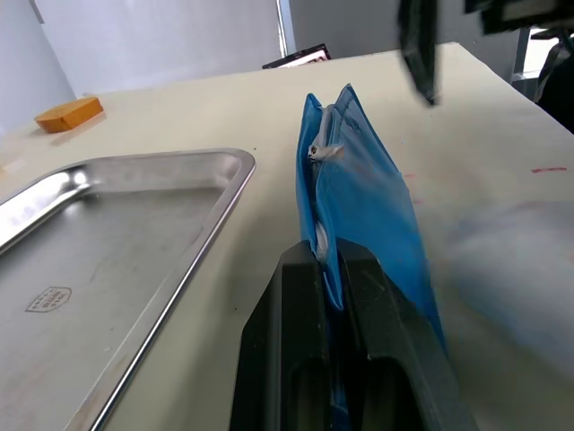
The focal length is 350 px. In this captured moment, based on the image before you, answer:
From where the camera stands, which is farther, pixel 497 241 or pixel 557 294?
pixel 497 241

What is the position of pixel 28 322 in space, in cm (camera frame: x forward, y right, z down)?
(19.9, -15.0, 6.2)

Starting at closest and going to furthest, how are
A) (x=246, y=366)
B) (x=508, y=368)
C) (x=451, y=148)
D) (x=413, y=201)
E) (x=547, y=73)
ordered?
(x=246, y=366), (x=508, y=368), (x=413, y=201), (x=451, y=148), (x=547, y=73)

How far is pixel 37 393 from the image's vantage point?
0.16m

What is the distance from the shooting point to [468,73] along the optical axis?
419 mm

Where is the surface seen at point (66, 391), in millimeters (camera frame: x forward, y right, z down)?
(152, -98, 77)

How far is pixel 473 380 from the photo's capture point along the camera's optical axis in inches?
4.76

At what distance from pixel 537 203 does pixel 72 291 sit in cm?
27.9

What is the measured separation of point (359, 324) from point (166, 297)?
0.446 feet

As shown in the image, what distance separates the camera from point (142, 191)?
320 mm

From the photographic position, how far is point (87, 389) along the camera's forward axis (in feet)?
0.49

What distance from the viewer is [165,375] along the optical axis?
0.15m

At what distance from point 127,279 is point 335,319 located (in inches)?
7.10

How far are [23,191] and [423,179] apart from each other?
0.34 meters

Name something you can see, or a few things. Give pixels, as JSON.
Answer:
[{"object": "blue fabric", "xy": [358, 189]}]

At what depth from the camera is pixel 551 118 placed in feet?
0.92

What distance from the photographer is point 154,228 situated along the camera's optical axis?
25.9 cm

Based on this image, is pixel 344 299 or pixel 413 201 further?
pixel 413 201
